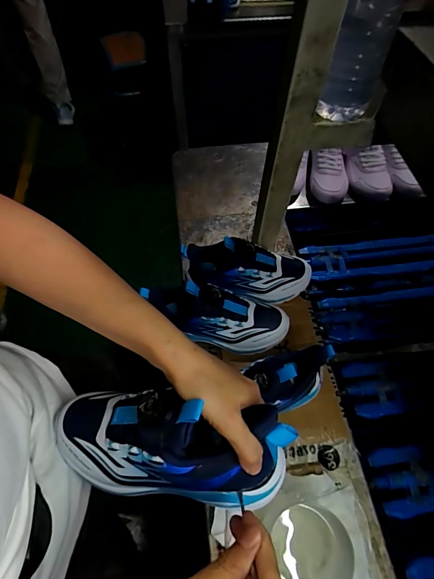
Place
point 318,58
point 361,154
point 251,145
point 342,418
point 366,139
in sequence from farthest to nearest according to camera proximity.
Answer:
1. point 251,145
2. point 361,154
3. point 342,418
4. point 366,139
5. point 318,58

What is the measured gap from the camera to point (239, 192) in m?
0.78

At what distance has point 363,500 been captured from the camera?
0.48 metres

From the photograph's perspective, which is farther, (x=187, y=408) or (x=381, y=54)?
(x=381, y=54)

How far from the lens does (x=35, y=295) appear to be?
278mm

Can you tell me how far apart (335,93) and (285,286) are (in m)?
0.30

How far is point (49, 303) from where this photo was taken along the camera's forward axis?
0.28 meters

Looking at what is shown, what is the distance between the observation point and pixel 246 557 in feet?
0.67

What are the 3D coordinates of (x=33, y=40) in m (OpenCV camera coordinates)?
(-1.021, -1.384, 1.845)

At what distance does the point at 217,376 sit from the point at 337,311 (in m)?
0.47

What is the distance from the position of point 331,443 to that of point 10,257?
49.2 cm

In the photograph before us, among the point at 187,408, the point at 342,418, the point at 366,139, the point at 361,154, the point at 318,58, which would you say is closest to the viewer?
the point at 187,408

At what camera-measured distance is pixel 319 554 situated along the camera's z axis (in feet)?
1.39

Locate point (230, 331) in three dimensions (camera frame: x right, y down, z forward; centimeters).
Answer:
(2.2, 6.8, 53.4)

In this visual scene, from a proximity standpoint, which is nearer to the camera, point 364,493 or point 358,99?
point 358,99

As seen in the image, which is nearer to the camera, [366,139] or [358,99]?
[358,99]

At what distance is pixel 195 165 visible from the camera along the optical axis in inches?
32.95

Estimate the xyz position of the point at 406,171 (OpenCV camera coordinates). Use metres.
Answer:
(0.436, -0.271, 0.762)

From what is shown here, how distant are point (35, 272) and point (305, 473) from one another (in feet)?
1.47

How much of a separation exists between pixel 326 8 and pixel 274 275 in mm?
360

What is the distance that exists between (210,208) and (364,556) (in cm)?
66.4

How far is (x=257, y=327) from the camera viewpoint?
1.776ft

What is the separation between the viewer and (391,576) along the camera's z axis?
43.3 cm
